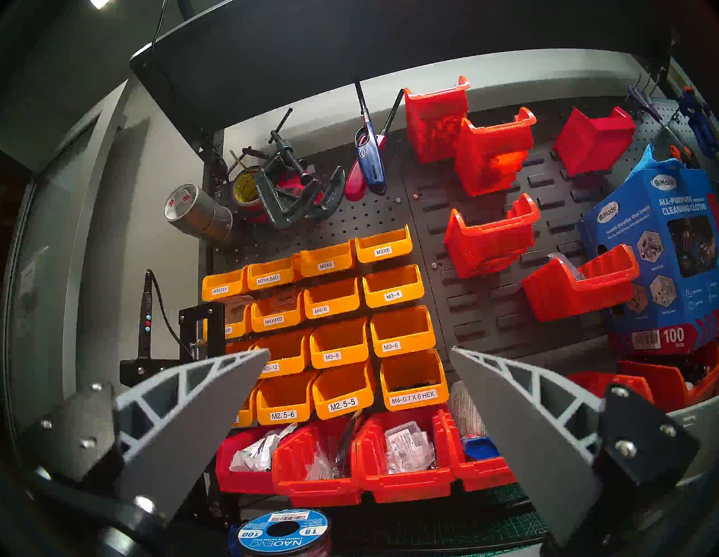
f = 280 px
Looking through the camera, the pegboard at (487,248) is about 35.2 centimeters away.
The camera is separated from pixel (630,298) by 29.2 centimeters.
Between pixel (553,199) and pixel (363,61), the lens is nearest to pixel (553,199).
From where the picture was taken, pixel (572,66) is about 69.2 centimeters away.
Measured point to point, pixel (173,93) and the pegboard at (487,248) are 74.4 centimeters apart.
